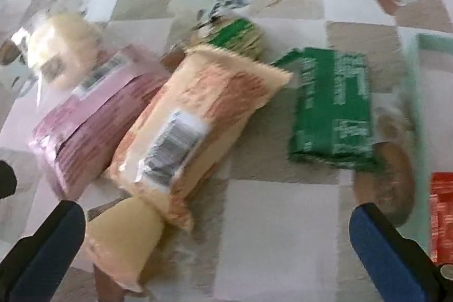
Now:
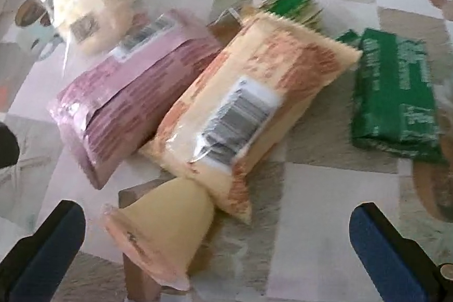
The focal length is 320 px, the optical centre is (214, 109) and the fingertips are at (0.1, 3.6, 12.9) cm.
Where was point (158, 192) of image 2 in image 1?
[113, 211]
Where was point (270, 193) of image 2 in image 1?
[213, 207]
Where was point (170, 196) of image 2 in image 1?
[123, 214]
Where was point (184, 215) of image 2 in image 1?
[133, 229]
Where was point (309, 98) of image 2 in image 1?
[241, 121]
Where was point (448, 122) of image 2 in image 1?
[394, 129]
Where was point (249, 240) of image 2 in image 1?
[196, 249]
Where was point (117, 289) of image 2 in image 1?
[89, 293]
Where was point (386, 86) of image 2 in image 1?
[320, 103]
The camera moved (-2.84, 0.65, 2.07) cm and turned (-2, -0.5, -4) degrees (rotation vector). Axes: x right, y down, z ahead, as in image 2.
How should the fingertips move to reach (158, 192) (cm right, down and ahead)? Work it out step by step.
Match in image 1: (113, 211)
Lens distortion: too large to triangulate
Estimated depth ~ 12.7 cm
Right of the camera = (x - centre x) * depth / focal length = (158 - 214) * 12.7 / 320 = -2.2 cm
Down from the camera = (y - centre y) * depth / focal length = (192 - 109) * 12.7 / 320 = 3.3 cm
Offset = (right, down, depth) - fingertips = (-2.2, 3.3, 12.7) - (0.1, 3.6, 12.9) = (-2.3, -0.3, -0.2) cm
Between the fingers? maybe
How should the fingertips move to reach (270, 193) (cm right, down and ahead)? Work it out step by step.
Match in image 1: (213, 207)
Lens distortion: small
Corrected for the turn = (213, 207) rotated by (2, 0.5, 4) degrees = (209, 195)
Disparity in x = 209 - 270 = -61 px
Pixels from centre = 209 - 214 = -5 px
Depth = (focal length * move right - pixels from centre * move ahead) / disparity = (320 * (-2.84) - (-5) * 2.07) / (-61) = (-908.8 - (-10.35)) / (-61) = -898.45 / (-61) = 14.7 cm
Right of the camera = (x - centre x) * depth / focal length = (270 - 214) * 14.7 / 320 = 2.6 cm
Down from the camera = (y - centre y) * depth / focal length = (193 - 109) * 14.7 / 320 = 3.9 cm
Offset = (right, down, depth) - fingertips = (2.6, 3.9, 14.7) - (0.1, 3.6, 12.9) = (2.5, 0.3, 1.8) cm
Between the fingers? no
